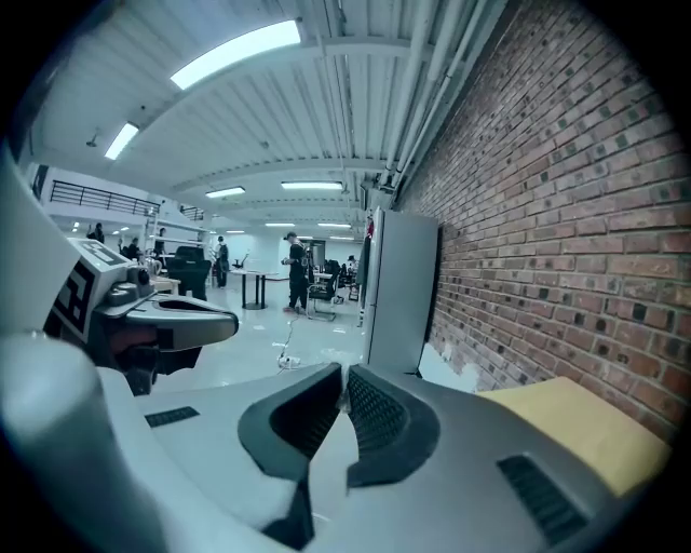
the depth at point [442, 329] in metres?
Answer:
around 1.21 m
Range to point [355, 291] in metres?
Answer:
around 4.70 m
Is point [435, 368] nearer to the camera than point [270, 314], or the other way round?
Answer:
point [435, 368]
Distance of point [368, 310] from the lens in metres?
Answer:
around 1.43 m
Please report the distance between the lens and point [319, 342]. Answer in metres.
Answer:
around 2.02 m
